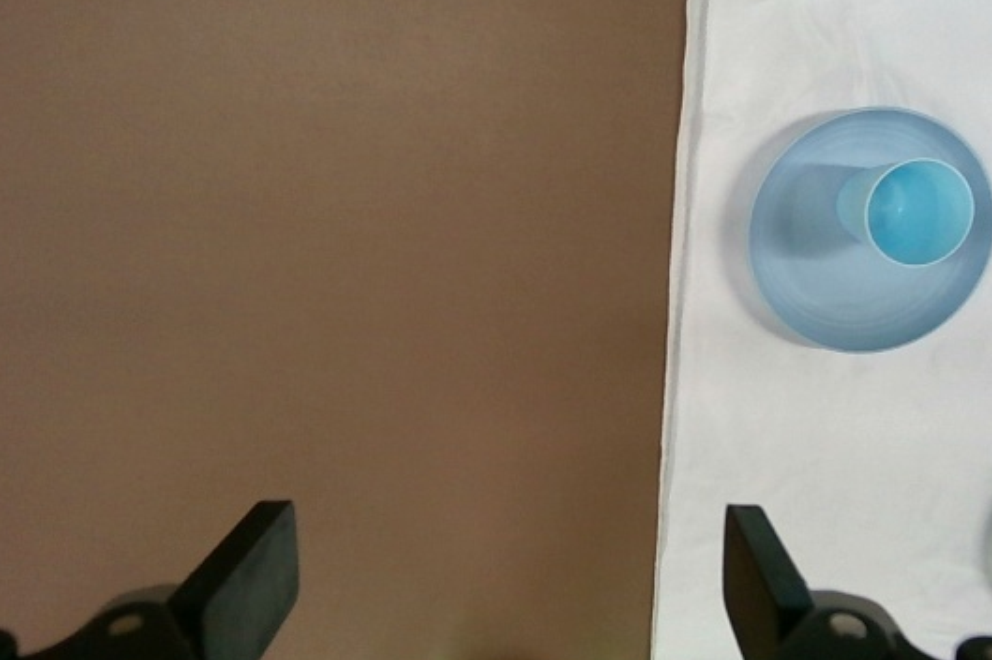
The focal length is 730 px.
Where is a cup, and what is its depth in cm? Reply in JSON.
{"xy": [916, 212], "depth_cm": 54.5}
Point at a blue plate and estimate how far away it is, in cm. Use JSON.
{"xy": [812, 285], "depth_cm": 59.2}
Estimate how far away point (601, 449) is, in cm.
63.5
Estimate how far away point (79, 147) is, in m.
0.592
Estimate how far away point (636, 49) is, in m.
0.570
